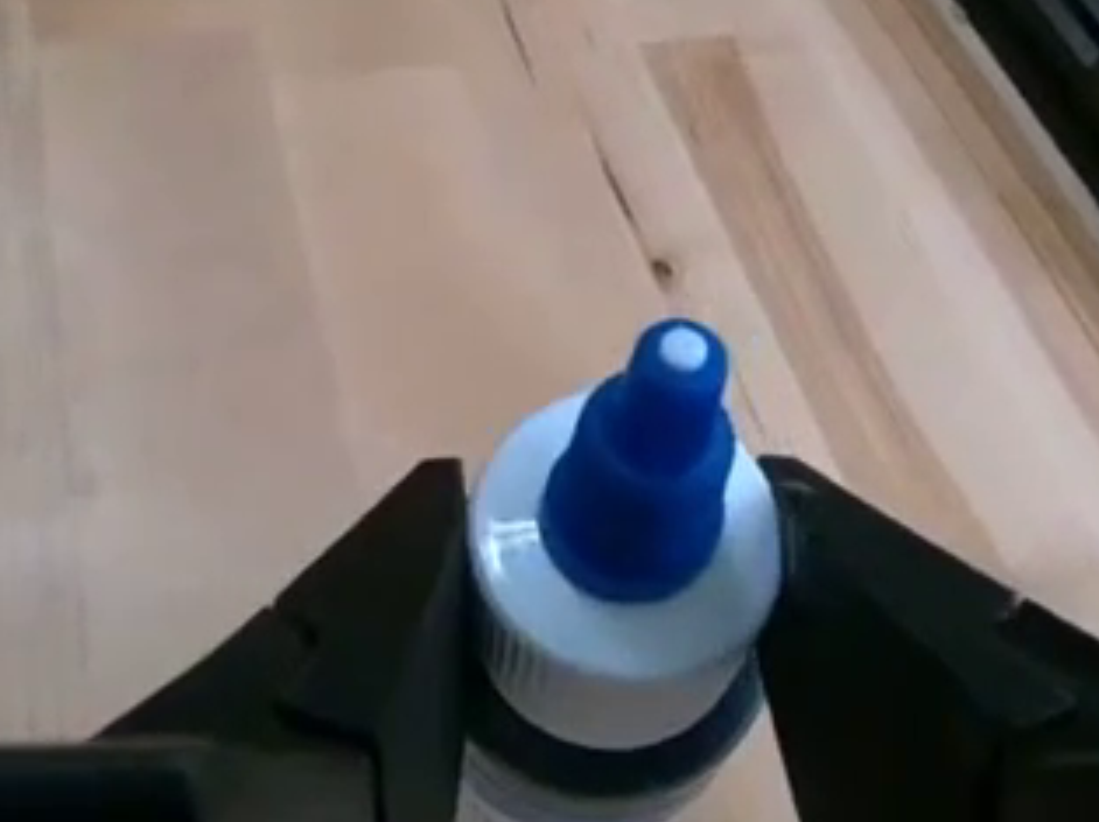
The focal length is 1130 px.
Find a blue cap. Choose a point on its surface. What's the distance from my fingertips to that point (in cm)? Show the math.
Where the fingertips would meet: at (622, 505), depth ≈ 10.9 cm
Blue cap: at (638, 480), depth ≈ 8.2 cm
Ahead = object depth - fingertip depth = 8.2 - 10.9 = -2.7 cm
Right of the fingertips ≈ -0.1 cm
Down from the fingertips ≈ -0.6 cm
Total distance = sqrt(ahead^2 + right^2 + down^2) = sqrt((-2.7)^2 + (-0.1)^2 + (-0.6)^2) = 2.8 cm
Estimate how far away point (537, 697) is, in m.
0.093
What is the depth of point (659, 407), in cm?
7.8
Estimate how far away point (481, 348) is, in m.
0.215
